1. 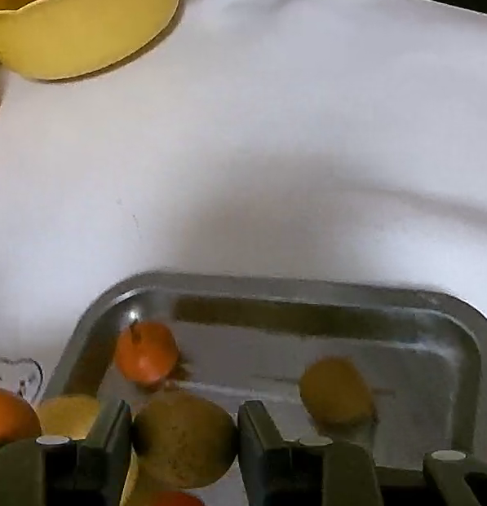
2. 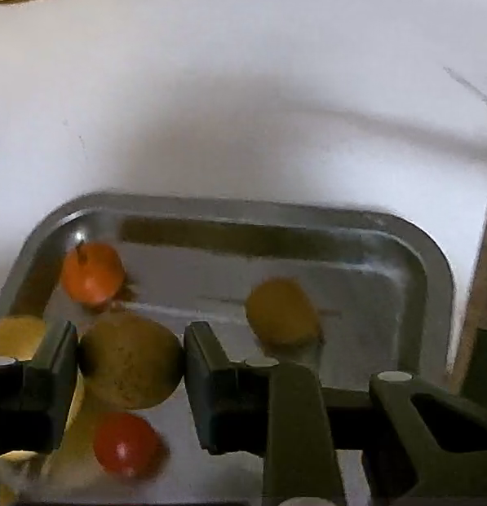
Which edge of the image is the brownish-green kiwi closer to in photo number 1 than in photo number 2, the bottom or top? Bottom.
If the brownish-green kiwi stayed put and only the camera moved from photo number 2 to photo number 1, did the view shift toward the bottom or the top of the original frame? The top.
